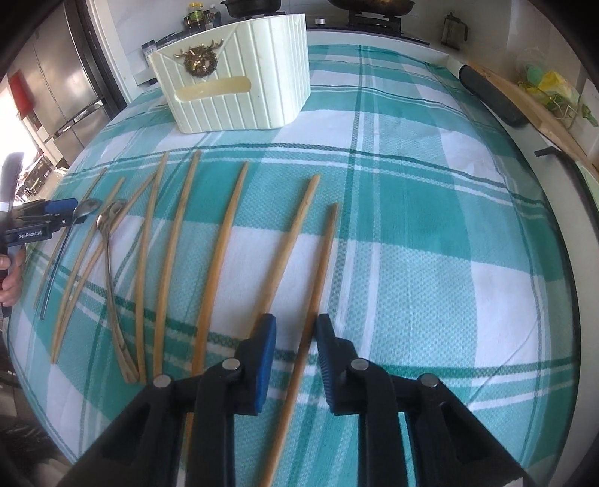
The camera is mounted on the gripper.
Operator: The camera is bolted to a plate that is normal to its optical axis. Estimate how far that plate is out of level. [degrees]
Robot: 31
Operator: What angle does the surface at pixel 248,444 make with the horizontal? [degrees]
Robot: 0
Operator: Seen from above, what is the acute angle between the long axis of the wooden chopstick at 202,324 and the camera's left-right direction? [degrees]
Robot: 82
